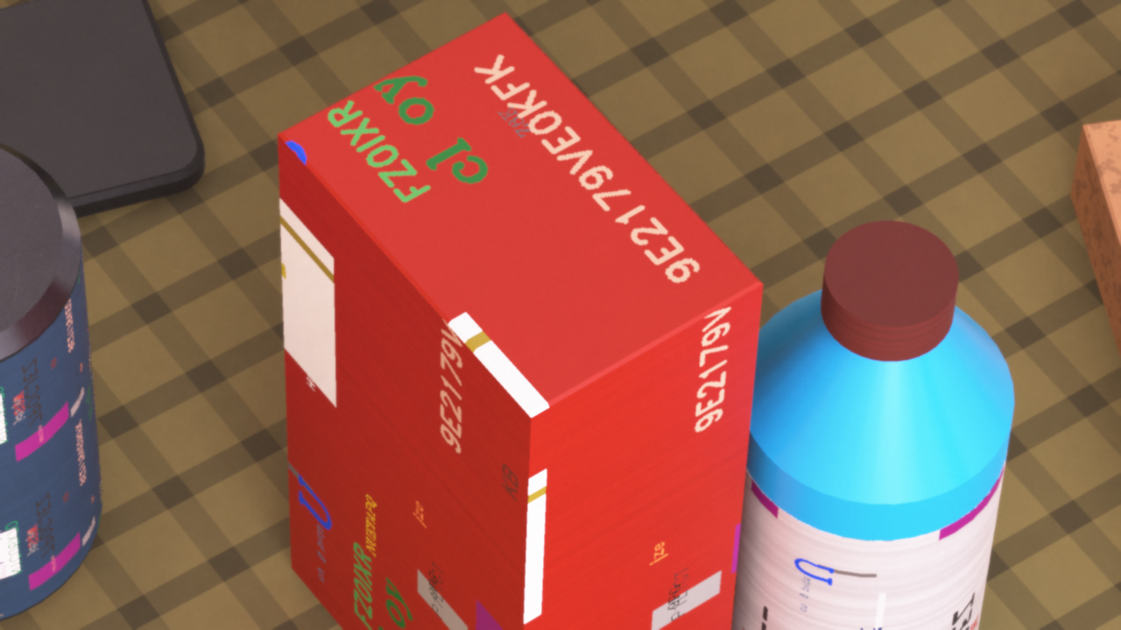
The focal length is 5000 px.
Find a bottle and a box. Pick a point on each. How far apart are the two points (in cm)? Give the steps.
Bottle: pixel (873, 447), depth ≈ 112.4 cm
Box: pixel (506, 359), depth ≈ 106.4 cm
Gap in the image plane ≈ 8.4 cm
Depth gap = 112.4 - 106.4 = 6.0 cm
Distance = sqrt(gap in the image plane^2 + depth gap^2) = sqrt(8.4^2 + 6.0^2) = 10.3 cm
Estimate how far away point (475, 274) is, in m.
1.078
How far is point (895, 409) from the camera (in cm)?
112.0
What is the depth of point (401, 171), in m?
1.095
